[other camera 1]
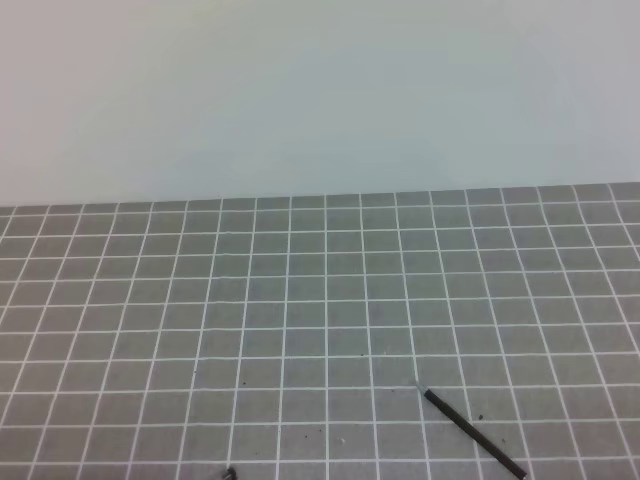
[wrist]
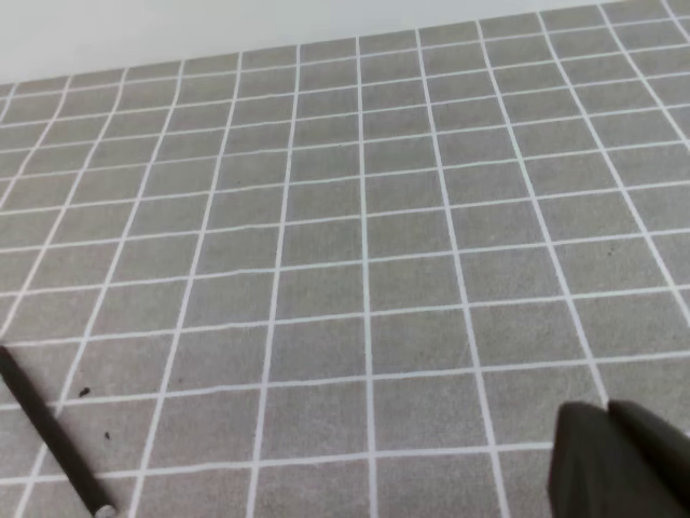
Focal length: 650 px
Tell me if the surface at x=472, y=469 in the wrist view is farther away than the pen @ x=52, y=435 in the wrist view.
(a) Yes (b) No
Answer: (b)
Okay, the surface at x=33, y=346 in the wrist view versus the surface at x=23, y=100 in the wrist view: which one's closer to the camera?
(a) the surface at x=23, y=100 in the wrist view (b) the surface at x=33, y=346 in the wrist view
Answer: (b)
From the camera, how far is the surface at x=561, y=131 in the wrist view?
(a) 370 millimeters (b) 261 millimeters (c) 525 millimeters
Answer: (c)
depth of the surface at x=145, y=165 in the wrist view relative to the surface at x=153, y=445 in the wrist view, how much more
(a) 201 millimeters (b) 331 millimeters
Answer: (a)
